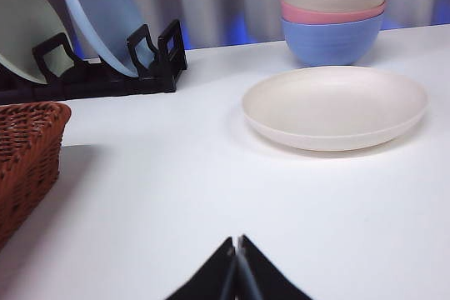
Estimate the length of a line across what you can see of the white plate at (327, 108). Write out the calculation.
Real span ≈ 18.9 cm
Edge pixels: (243, 108), (424, 108)
Span in the image = 424 − 243 = 181 px
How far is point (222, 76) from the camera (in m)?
0.601
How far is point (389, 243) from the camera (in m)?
0.267
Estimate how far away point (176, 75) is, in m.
0.605
